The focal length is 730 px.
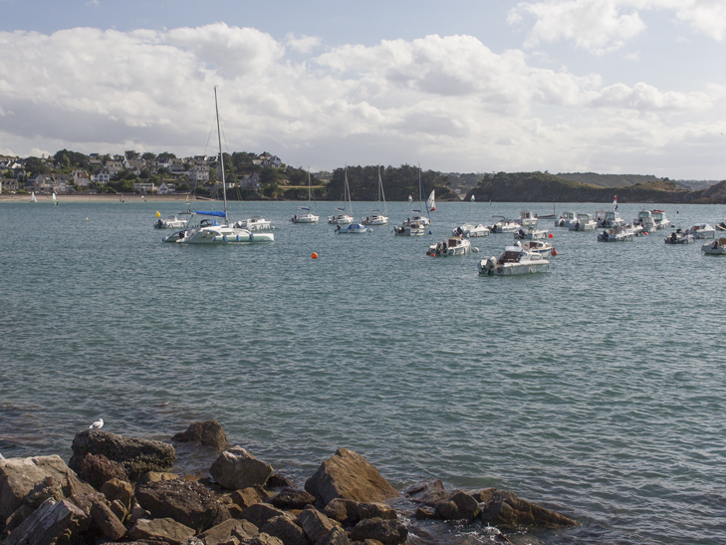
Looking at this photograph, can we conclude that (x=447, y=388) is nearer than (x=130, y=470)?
No

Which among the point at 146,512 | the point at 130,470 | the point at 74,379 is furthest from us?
the point at 74,379

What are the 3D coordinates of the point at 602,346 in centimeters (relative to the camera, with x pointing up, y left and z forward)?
(-320, -1011, 3318)

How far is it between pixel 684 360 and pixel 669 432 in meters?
10.6

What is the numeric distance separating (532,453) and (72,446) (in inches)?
444

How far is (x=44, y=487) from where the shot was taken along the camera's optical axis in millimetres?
12843

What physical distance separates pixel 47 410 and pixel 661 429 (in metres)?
17.2

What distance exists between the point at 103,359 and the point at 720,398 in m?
21.1

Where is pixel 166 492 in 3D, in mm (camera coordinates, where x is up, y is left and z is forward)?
(-4154, 3689, 13362)

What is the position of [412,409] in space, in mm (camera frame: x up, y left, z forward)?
(-4073, -1411, 21968)

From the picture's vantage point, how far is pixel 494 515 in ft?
47.7

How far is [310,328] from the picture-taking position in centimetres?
3469

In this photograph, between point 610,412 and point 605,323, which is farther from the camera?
point 605,323

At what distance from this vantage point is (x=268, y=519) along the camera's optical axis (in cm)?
1317

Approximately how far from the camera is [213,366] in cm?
2641

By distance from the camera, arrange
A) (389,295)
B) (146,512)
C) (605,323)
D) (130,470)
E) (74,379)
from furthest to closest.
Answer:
(389,295) > (605,323) > (74,379) > (130,470) > (146,512)

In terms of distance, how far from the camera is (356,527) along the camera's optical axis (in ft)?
44.0

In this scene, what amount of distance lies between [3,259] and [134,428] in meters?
55.6

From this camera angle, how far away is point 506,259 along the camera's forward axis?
6355 centimetres

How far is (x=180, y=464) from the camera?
54.9ft

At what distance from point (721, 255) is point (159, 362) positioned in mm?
74402

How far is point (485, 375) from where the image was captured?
26840 mm

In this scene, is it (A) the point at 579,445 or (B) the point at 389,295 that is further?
(B) the point at 389,295
